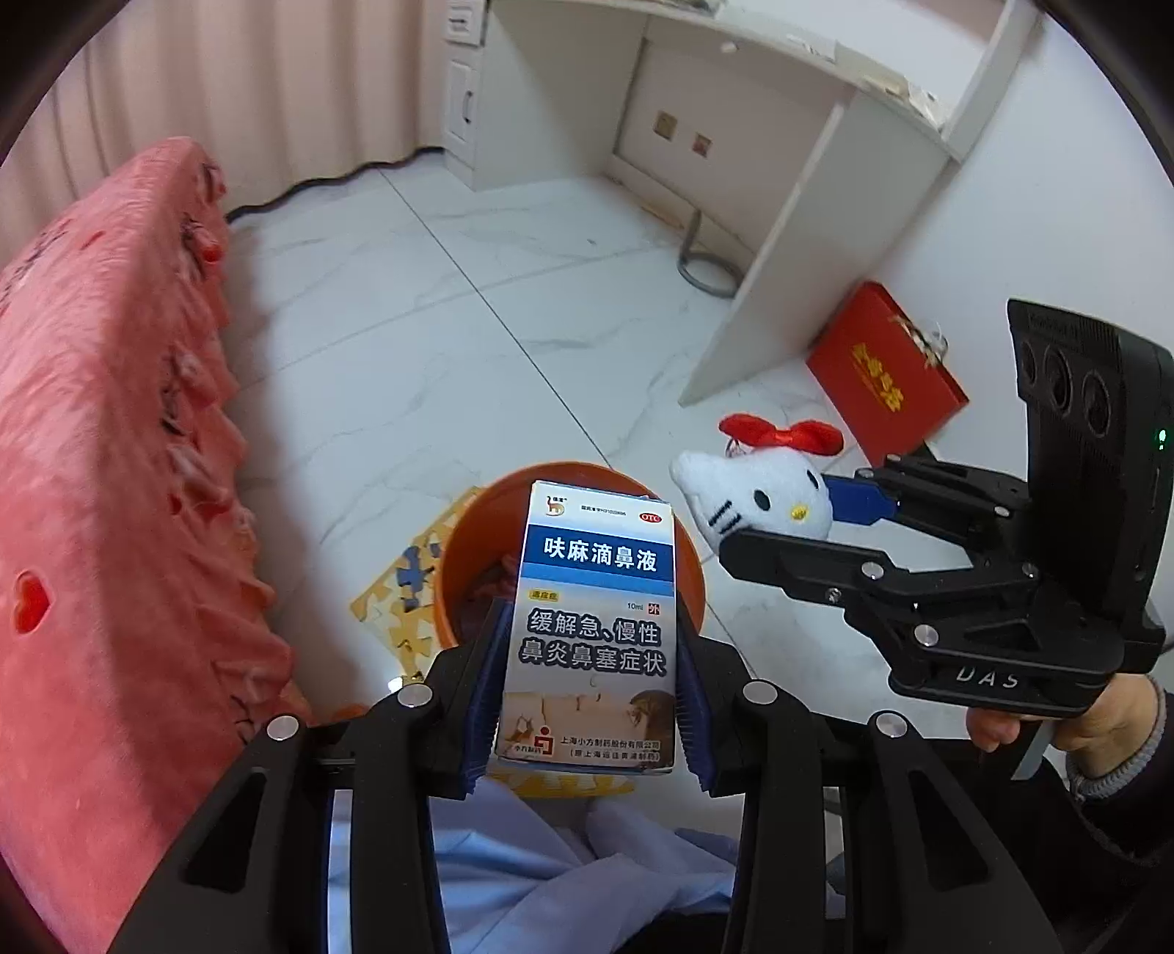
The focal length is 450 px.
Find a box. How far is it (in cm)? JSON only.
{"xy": [588, 697], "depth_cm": 8.4}
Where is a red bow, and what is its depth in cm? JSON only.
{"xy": [821, 439], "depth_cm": 16.2}
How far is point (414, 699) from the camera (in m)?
0.07
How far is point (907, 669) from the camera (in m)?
0.09
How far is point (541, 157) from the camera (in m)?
1.19
